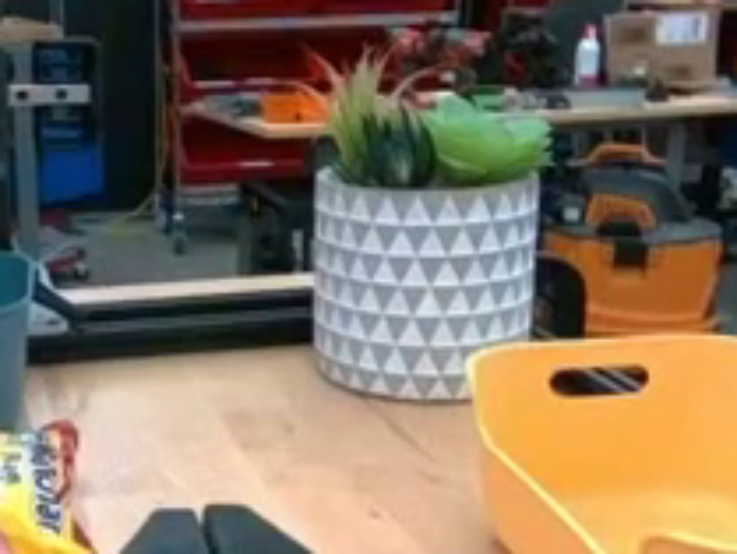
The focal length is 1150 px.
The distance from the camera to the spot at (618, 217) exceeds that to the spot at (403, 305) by 2.45 m.
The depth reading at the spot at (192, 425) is 0.64 m.
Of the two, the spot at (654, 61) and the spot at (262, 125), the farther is the spot at (654, 61).
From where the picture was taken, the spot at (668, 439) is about 0.56 m away.
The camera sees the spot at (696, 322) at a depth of 3.16 m.
